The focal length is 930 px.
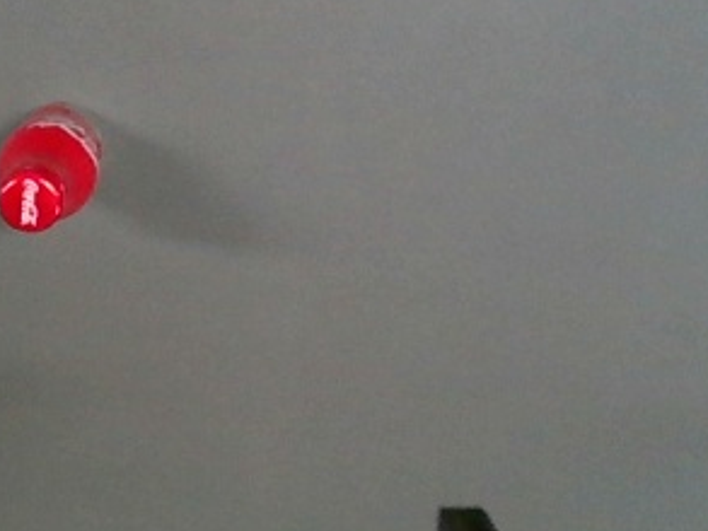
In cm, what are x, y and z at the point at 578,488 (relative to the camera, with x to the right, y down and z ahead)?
(16.0, 16.2, 72.0)

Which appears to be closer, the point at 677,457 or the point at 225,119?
the point at 225,119

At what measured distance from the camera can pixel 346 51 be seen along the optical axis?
1.944ft

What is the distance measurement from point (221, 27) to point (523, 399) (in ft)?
1.102

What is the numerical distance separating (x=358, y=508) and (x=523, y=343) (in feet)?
0.538

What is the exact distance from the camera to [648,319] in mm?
697

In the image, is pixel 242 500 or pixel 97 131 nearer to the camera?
pixel 97 131

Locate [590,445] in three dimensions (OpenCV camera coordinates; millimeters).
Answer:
(167, 129, 713)

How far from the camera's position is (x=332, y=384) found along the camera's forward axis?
0.651 metres

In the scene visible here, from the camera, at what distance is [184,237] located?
1.963ft

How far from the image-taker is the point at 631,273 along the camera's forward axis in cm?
68.4

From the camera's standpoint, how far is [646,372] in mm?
708

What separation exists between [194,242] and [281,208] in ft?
0.200

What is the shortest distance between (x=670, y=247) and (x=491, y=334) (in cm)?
13.9

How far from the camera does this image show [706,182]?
2.227 feet

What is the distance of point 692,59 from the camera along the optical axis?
65.2cm

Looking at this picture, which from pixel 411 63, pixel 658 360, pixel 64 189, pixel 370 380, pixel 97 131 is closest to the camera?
pixel 64 189

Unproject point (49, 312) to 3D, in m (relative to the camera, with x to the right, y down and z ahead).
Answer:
(-0.198, 0.031, 0.589)

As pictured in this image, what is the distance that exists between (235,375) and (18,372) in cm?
14.5

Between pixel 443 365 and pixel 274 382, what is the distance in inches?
4.67

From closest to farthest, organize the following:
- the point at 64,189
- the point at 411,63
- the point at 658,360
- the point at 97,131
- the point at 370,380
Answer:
the point at 64,189 < the point at 97,131 < the point at 411,63 < the point at 370,380 < the point at 658,360

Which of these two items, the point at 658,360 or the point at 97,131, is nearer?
the point at 97,131

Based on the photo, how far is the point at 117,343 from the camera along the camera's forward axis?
606mm
